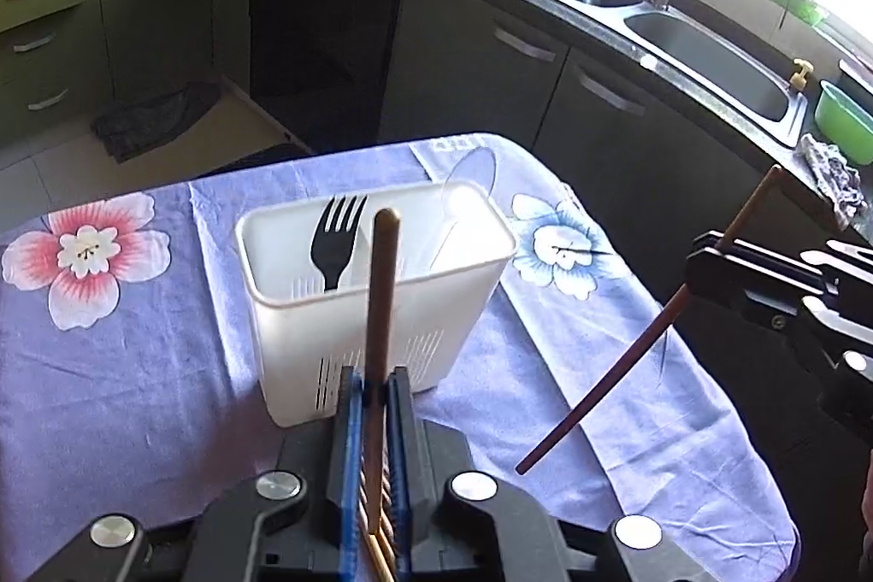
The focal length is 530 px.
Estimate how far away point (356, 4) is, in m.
1.126
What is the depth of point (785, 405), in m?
0.697
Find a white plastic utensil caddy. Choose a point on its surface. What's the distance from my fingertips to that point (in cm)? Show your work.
Where the fingertips would meet: at (370, 392), depth ≈ 13.1 cm
White plastic utensil caddy: at (458, 241), depth ≈ 31.3 cm
Forward = object depth - fingertip depth = 31.3 - 13.1 = 18.2 cm
Right of the fingertips ≈ 5.2 cm
Down from the fingertips ≈ -4.3 cm
Distance = sqrt(forward^2 + right^2 + down^2) = sqrt(18.2^2 + 5.2^2 + (-4.3)^2) = 19.4 cm
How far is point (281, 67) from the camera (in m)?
1.492
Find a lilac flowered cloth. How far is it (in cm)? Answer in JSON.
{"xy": [135, 407], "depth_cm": 34.4}
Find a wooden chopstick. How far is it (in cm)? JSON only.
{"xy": [681, 295], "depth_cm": 17.4}
